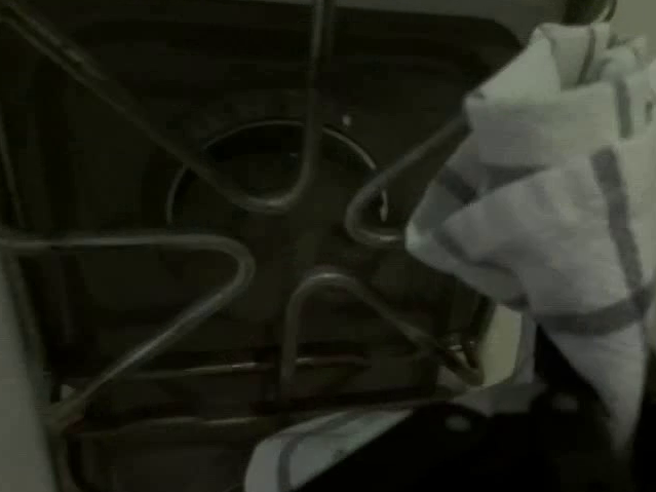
Is the surface at (x=320, y=199) at a shallower depth than the surface at (x=525, y=271)? Answer: No
What is the depth value of the surface at (x=242, y=151)? Answer: 316mm
As seen in the photo, which lies farther from the camera: the surface at (x=222, y=67) or the surface at (x=509, y=272)? Answer: The surface at (x=222, y=67)
When you look at this picture and think about how far things are from the camera, which would you say is nearer, the surface at (x=188, y=482) or the surface at (x=607, y=272)? Answer: The surface at (x=607, y=272)
From the surface at (x=242, y=151), how far is the surface at (x=509, y=272)? Answer: 202mm
Based on this photo, what's the distance between the surface at (x=525, y=271) and the surface at (x=188, y=482)? Answer: 346mm
